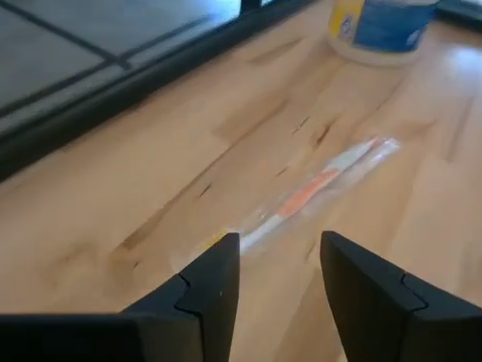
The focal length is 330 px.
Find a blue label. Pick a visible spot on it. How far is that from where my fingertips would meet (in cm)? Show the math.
Where the fingertips would meet: at (284, 241), depth ≈ 11.0 cm
Blue label: at (394, 21), depth ≈ 32.2 cm
Ahead = object depth - fingertip depth = 32.2 - 11.0 = 21.2 cm
Right of the fingertips ≈ 13.0 cm
Down from the fingertips ≈ -18.1 cm
Total distance = √(ahead² + right² + down²) = √(21.2² + 13.0² + (-18.1)²) = 30.8 cm
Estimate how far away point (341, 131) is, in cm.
27.7
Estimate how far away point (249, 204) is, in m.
0.214
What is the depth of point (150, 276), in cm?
17.5
